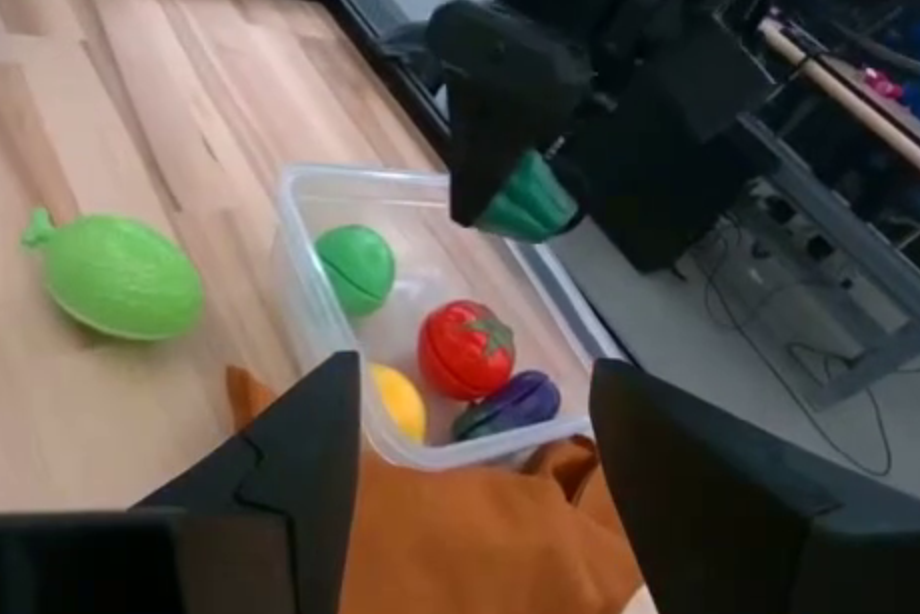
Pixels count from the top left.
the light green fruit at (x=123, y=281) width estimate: 68 mm
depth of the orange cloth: 246 mm
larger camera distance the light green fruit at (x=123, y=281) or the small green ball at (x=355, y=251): the small green ball
